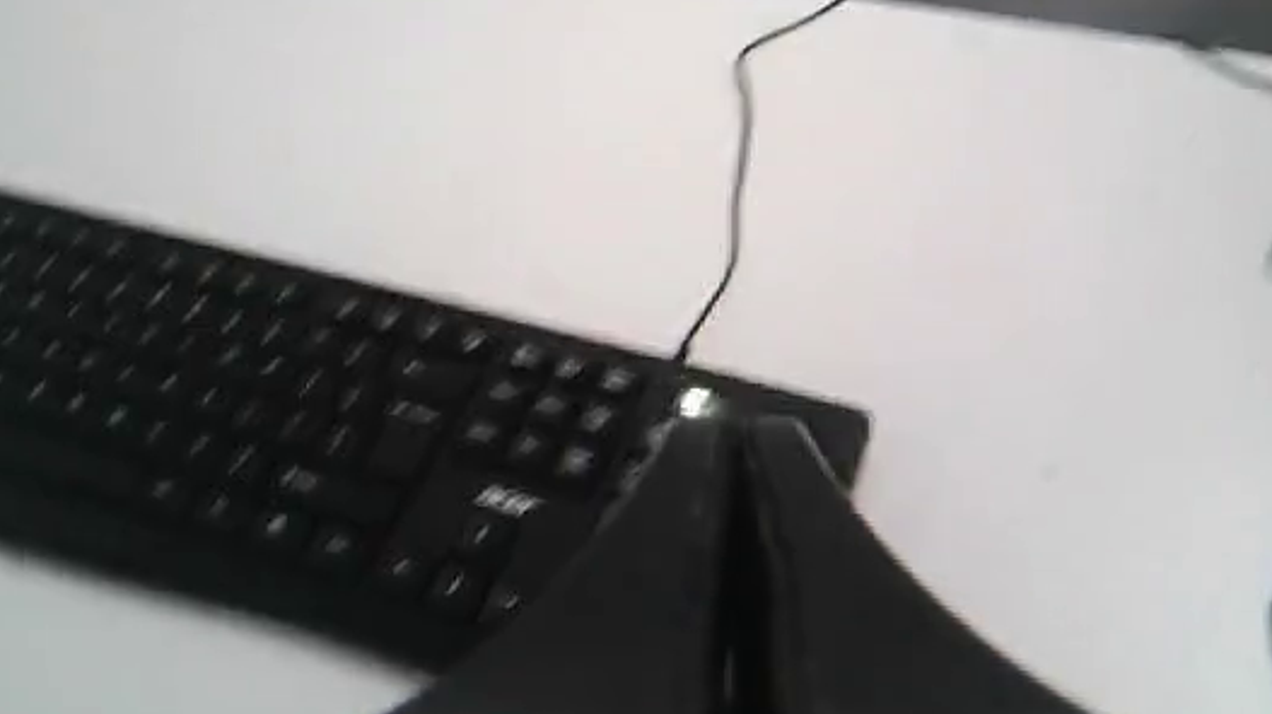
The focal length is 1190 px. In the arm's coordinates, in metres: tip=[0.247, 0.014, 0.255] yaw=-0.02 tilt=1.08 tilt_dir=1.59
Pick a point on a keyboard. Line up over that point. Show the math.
Keyboard: at (363, 464)
Spot straight below the gripper: below the image
Gap right in the image ≈ -0.138 m
Gap up in the image ≈ 0.165 m
Image right, in the arm's axes = (cos(yaw), sin(yaw)) = (cos(-0.02), sin(-0.02)) = (1.000, -0.020)
Image up, in the arm's axes = (-sin(yaw), cos(yaw)) = (0.020, 1.000)
Move = gap right · image right + gap up · image up = -0.138 · (1.000, -0.020) + 0.165 · (0.020, 1.000) = (-0.135, 0.168) m
Goal = tip + move = (0.247, 0.014) + (-0.135, 0.168) = (0.112, 0.182) m
Length of the move = √((-0.135)² + 0.168²) = 0.216 m
Lined up before the move (within 0.02 m)? 0.216 ≥ 0.02, so no
